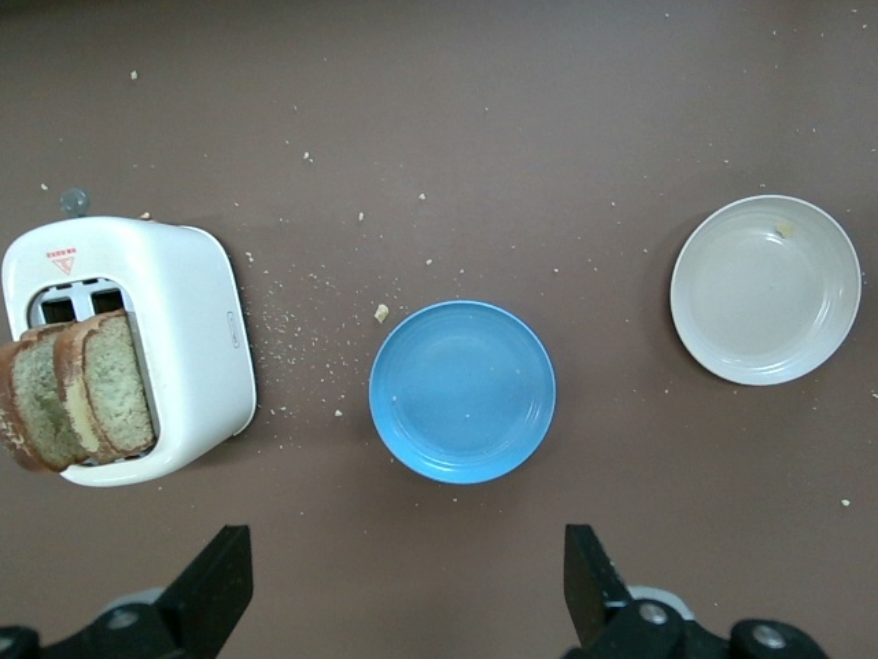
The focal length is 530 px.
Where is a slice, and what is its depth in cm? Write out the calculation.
Position in the image: (96, 360)
Edge pixels: (85, 322), (117, 458)
Size in pixels = √((117 - 85)² + (458 - 322)²) = 140 px
Real size ≈ 11.0 cm
Distance from the camera = focal length × real size / size in pixels = 530 × 11.0 / 140 = 41.6 cm
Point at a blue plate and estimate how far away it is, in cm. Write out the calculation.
Position in the image: (461, 383)
Edge pixels: (369, 391), (554, 391)
Size in pixels = 554 - 369 = 185 px
Real size ≈ 19.8 cm
Distance from the camera = focal length × real size / size in pixels = 530 × 19.8 / 185 = 56.7 cm
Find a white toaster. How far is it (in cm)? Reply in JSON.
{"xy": [80, 268], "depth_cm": 42.0}
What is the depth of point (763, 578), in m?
0.606
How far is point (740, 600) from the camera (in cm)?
60.9
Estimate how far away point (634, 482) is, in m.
0.597
